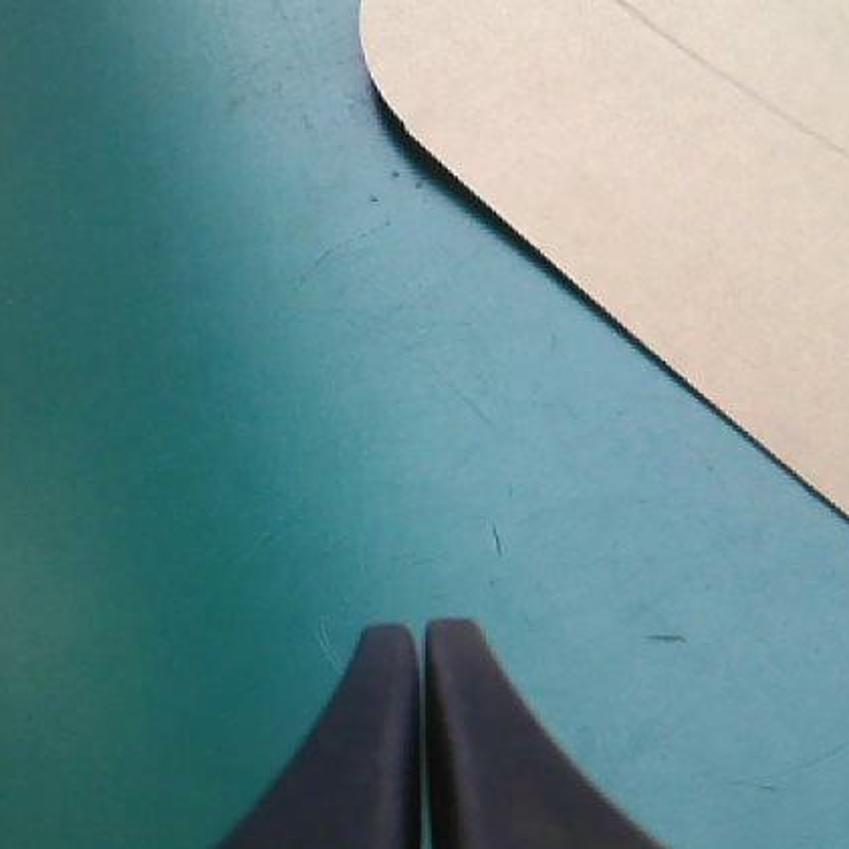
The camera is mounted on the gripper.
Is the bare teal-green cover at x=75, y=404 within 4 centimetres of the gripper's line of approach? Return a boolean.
false

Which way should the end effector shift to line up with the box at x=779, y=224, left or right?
right

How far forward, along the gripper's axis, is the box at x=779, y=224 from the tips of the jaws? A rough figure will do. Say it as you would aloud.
twenty-three centimetres

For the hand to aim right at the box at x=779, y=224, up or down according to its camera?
up

